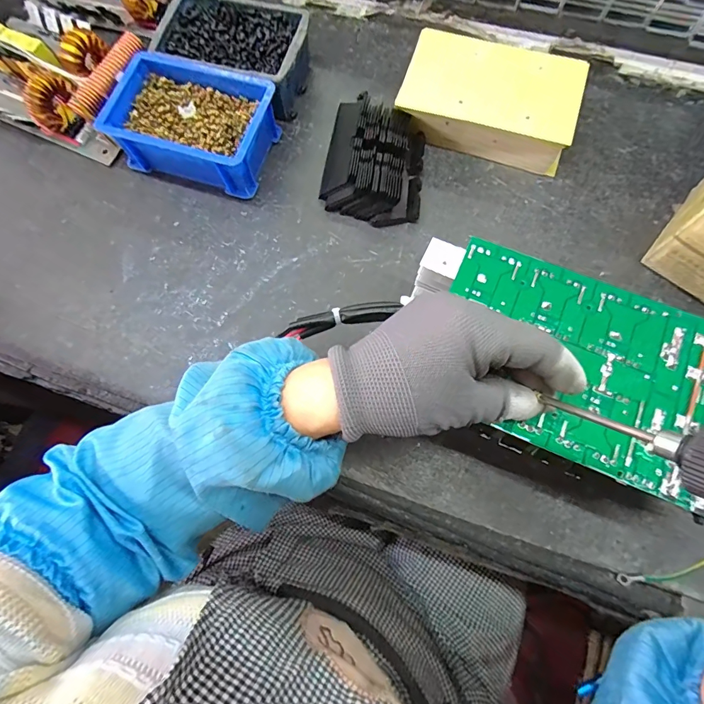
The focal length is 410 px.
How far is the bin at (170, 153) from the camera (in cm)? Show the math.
Edge pixels: (109, 95), (279, 140)
Real size ≈ 17.2 cm
Apparent size = sqrt((279 - 109)^2 + (140 - 95)^2) = 176 px
Depth = focal length * real size / apparent size = 410 * 17.2 / 176 = 40.1 cm
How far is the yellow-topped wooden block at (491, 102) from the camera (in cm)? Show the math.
Edge pixels: (403, 80), (577, 120)
Real size ≈ 18.0 cm
Apparent size = sqrt((577 - 403)^2 + (120 - 80)^2) = 179 px
Depth = focal length * real size / apparent size = 410 * 18.0 / 179 = 41.2 cm
